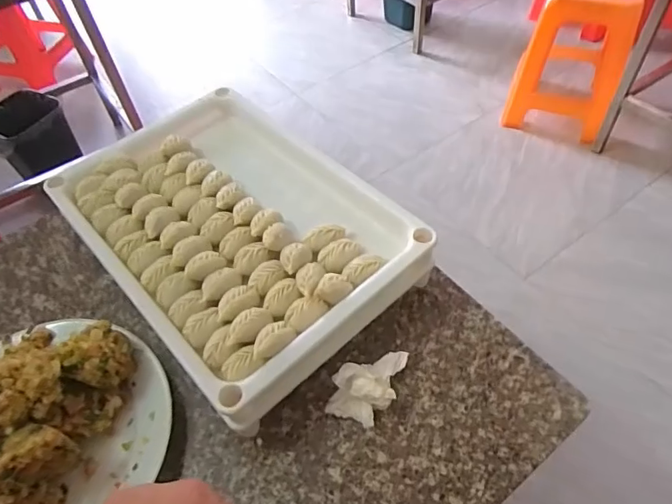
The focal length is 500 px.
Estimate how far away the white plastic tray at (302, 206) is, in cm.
55.6
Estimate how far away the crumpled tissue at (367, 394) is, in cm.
47.1
